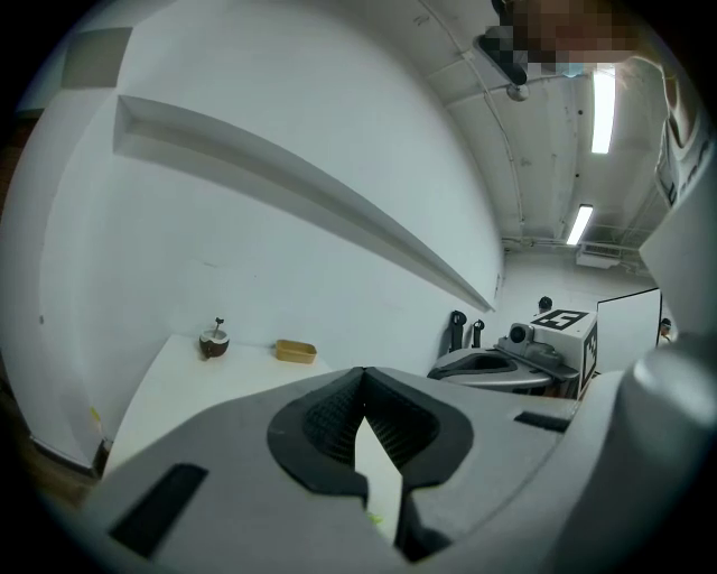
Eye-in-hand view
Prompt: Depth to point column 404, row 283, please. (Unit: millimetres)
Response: About 1219 mm.

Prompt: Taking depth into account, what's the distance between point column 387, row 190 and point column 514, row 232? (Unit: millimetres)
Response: About 3937 mm.

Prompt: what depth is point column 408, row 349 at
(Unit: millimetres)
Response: About 1375 mm.

